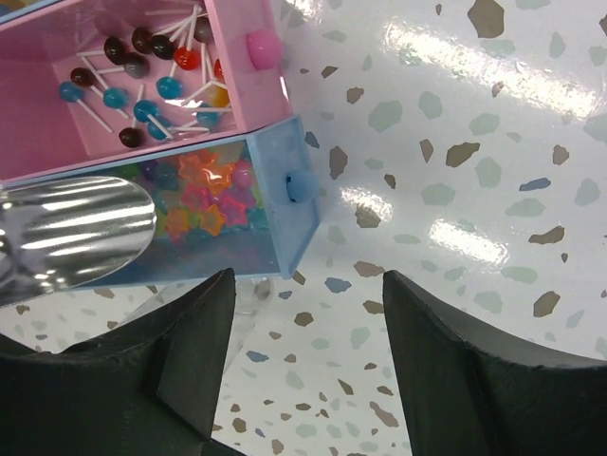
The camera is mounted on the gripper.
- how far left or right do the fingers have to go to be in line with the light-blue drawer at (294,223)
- 0.8cm left
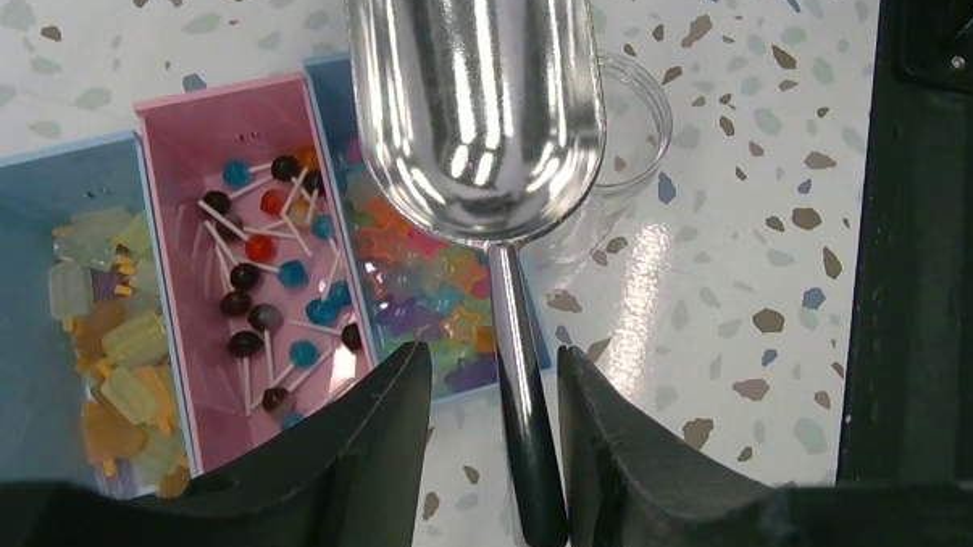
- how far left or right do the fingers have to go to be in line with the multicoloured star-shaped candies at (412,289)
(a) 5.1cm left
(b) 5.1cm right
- (a) 5.1cm left
